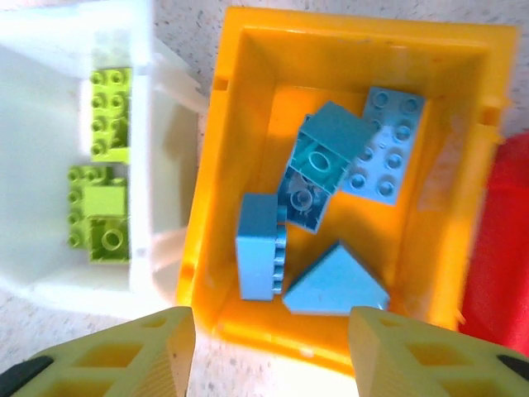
> Still short of the orange-yellow bin at (211, 166) after the jaws advance 0.04 m straight ahead? Format: JSON
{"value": true}
> Sideways adjustment for the orange-yellow bin at (211, 166), in m? A rough figure will do. Format: JSON Use signs: + is right.
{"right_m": -0.03}
> Given the wrist camera frame, should the end effector be moved up or down to point directly at the orange-yellow bin at (211, 166)? Format: JSON
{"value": "up"}
